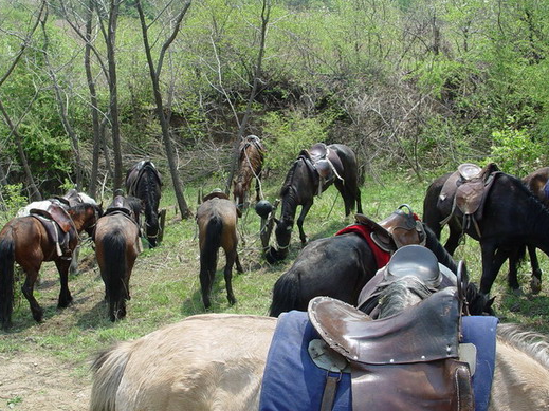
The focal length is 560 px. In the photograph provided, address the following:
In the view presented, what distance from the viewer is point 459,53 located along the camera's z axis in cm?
1548

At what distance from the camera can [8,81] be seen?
1663 cm

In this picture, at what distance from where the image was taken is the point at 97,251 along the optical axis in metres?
8.04

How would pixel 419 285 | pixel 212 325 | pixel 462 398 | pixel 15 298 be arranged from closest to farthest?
pixel 462 398 → pixel 212 325 → pixel 419 285 → pixel 15 298

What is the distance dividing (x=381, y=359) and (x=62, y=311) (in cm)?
745

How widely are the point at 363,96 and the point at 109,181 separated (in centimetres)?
846

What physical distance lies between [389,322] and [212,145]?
15.2m

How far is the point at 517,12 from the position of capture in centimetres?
1188

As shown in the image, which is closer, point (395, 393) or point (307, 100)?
point (395, 393)

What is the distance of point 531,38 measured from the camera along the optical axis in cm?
1159

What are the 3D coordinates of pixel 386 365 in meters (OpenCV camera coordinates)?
(0.47, 0.66, 2.32)

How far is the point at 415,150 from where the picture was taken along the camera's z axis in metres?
14.8

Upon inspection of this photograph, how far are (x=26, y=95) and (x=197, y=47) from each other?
17.6ft

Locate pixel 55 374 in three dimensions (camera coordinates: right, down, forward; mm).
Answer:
(-2338, 1808, 5978)

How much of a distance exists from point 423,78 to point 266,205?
7.23 meters

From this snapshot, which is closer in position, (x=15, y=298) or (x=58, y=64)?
(x=15, y=298)

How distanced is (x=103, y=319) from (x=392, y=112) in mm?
10360

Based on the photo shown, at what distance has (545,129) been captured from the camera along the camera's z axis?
6993 millimetres

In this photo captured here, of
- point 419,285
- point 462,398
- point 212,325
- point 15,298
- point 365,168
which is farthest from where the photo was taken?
point 365,168

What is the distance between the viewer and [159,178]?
12499mm

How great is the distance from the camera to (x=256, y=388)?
2430 millimetres

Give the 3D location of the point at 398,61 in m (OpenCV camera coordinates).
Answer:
(3.59, -4.17, 16.40)

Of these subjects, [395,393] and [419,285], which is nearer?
[395,393]
